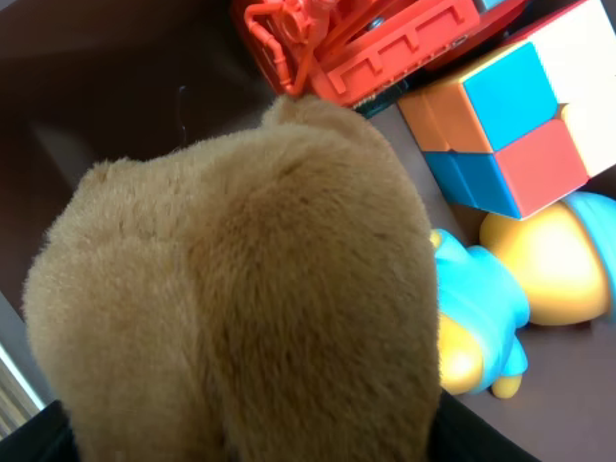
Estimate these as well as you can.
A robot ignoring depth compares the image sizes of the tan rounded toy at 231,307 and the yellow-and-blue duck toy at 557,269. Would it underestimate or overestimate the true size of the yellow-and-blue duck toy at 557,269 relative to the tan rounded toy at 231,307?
Underestimate.
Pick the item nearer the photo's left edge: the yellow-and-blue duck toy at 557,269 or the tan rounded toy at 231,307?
The tan rounded toy.
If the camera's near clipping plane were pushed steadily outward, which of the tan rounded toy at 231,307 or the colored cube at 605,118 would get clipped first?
The tan rounded toy.
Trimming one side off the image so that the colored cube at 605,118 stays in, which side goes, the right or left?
Left.
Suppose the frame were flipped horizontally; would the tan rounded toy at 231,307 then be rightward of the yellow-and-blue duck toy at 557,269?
Yes.
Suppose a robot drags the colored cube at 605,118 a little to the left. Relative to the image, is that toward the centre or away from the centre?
Toward the centre.
